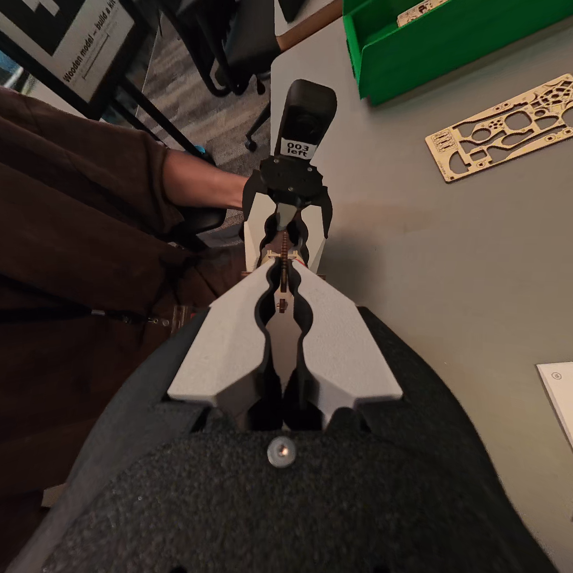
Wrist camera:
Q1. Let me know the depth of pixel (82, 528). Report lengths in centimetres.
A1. About 4.0 centimetres

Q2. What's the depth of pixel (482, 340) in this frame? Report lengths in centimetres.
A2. About 27.0 centimetres

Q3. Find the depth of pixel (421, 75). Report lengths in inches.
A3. About 15.1 inches

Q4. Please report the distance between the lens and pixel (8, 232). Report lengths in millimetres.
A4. About 262 millimetres

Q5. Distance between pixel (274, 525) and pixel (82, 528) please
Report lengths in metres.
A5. About 0.032 metres

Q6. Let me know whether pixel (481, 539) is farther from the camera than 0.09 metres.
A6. Nope

